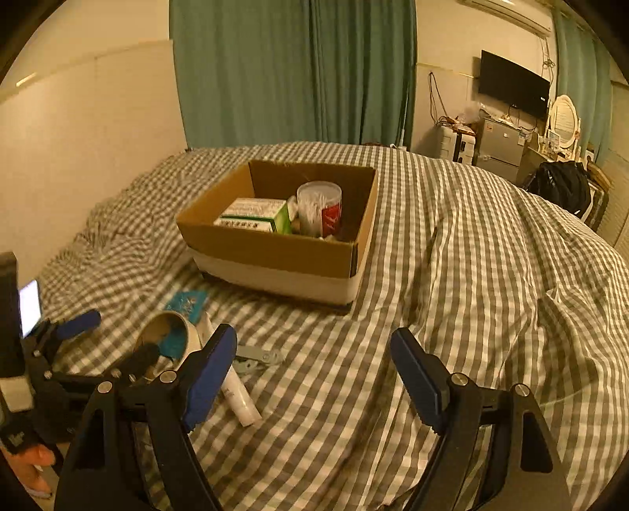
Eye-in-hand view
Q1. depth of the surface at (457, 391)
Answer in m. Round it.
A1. Approximately 0.07 meters.

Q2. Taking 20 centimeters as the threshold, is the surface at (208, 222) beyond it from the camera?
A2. yep

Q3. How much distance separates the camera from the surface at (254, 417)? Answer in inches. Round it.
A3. 7 inches from the camera.

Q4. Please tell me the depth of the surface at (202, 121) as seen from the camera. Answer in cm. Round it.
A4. Approximately 86 centimeters.

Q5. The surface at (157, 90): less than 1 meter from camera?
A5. yep

